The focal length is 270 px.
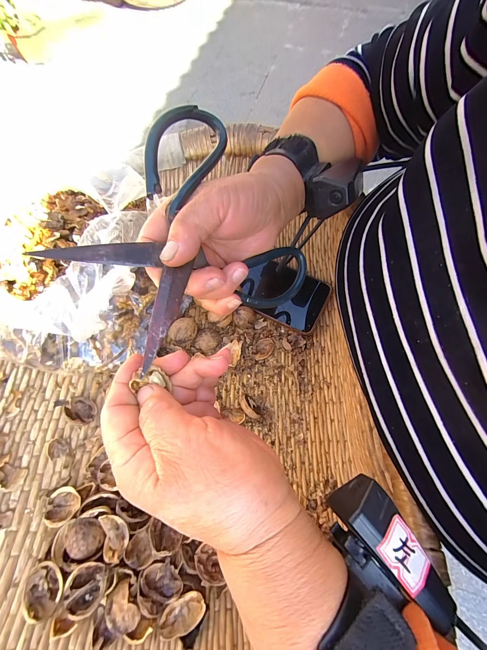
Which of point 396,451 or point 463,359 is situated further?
point 396,451

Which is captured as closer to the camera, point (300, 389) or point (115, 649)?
point (115, 649)

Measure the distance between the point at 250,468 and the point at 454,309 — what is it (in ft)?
0.473

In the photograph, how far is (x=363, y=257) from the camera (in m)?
0.204

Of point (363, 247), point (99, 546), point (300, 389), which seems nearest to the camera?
point (363, 247)

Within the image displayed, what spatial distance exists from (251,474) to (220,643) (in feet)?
0.648

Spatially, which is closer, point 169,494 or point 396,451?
point 169,494

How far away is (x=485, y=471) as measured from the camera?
0.467 ft

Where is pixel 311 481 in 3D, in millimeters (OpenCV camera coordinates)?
(73, 169, 292)

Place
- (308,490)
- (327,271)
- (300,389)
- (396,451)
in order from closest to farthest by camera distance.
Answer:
(396,451) < (308,490) < (300,389) < (327,271)

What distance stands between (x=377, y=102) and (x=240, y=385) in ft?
1.041

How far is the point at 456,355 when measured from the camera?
15.0cm

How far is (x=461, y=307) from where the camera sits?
15.4 cm

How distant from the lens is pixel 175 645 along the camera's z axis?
8.24 inches

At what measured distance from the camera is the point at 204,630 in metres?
0.216

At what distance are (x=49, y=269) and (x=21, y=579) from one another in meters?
0.294

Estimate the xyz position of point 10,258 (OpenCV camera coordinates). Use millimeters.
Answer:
(-259, -74, 300)

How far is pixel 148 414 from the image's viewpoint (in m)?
0.148

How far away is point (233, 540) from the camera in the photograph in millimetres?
119

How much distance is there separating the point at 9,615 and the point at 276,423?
0.271m

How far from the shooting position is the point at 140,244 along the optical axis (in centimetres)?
18.3

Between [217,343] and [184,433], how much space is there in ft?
0.700

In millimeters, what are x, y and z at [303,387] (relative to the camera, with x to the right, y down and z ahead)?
(76, 78, 338)
